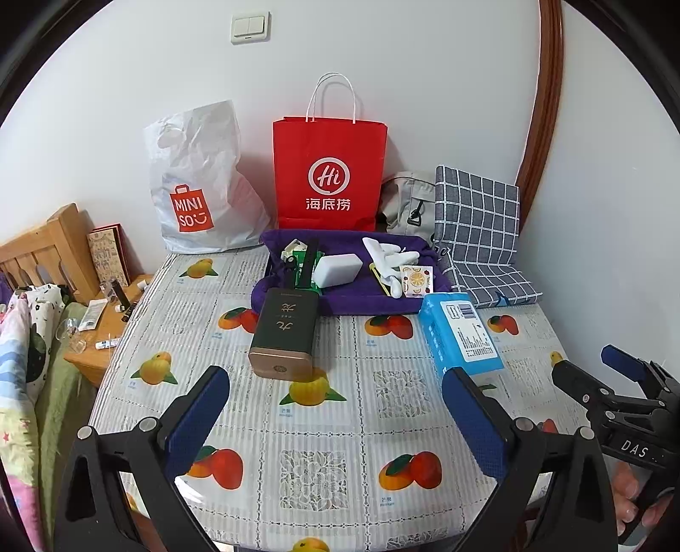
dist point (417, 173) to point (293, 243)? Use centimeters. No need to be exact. 32 cm
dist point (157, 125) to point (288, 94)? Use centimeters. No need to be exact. 30 cm
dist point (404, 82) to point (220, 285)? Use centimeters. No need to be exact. 62 cm
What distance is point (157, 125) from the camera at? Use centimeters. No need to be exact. 31 cm
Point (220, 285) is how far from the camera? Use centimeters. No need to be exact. 47 cm
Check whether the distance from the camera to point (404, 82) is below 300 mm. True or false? false
